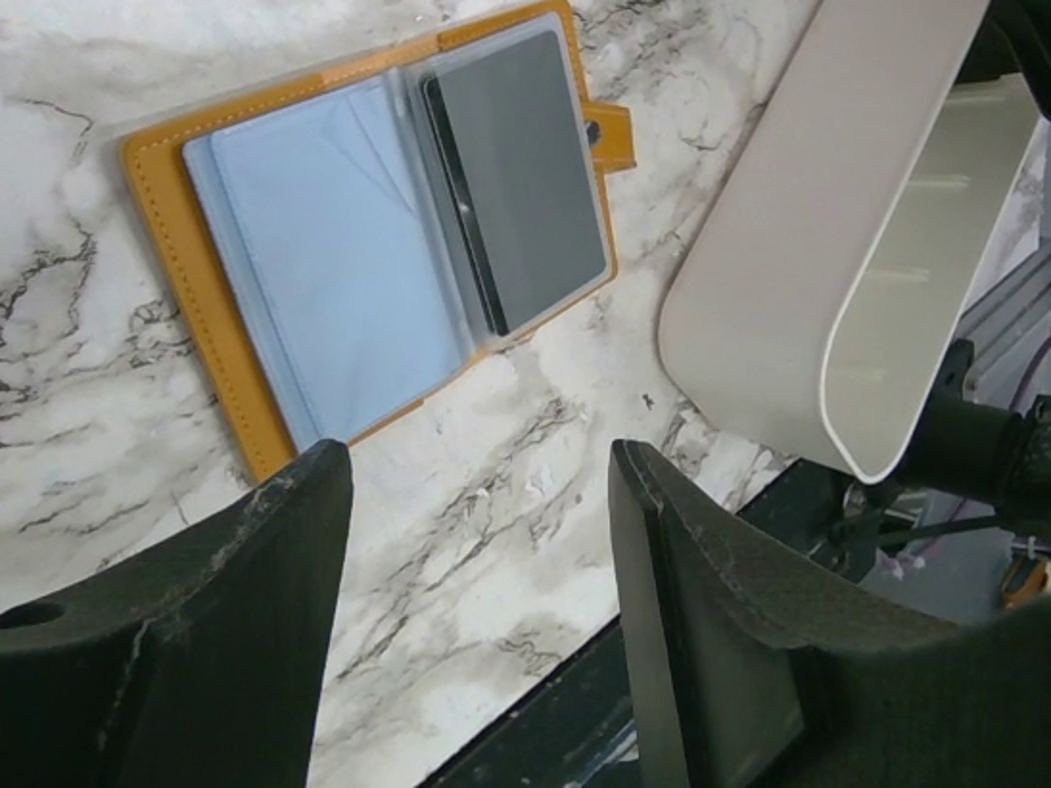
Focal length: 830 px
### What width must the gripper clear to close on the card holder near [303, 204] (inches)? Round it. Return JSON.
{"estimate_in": 4}

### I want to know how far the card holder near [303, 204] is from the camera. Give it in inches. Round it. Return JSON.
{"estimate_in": 9}

